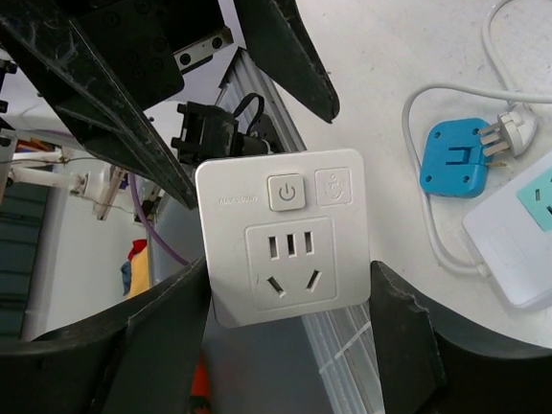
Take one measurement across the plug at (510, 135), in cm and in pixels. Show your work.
Real span ≈ 3.1 cm
Opposite edges: (497, 118), (523, 151)
Span in pixels = √((523 − 497)² + (151 − 118)²) = 42 px
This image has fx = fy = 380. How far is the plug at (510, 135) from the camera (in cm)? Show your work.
Distance = focal length × real span ÷ span in pixels = 380 × 3.1 ÷ 42 = 28.0 cm
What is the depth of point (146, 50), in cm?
17.6
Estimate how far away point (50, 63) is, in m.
0.127
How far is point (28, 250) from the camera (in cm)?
277.5
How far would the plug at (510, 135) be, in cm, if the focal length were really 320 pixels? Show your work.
Distance = focal length × real span ÷ span in pixels = 320 × 3.1 ÷ 42 = 23.6 cm
